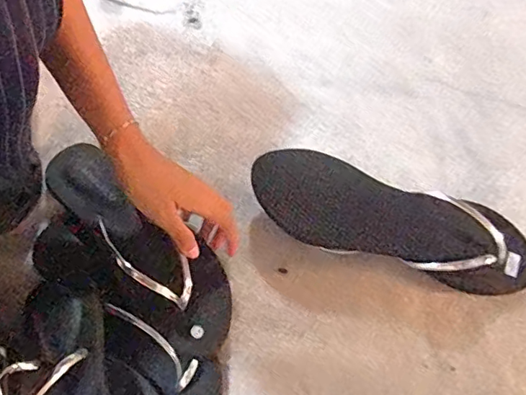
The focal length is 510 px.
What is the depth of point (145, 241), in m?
0.463
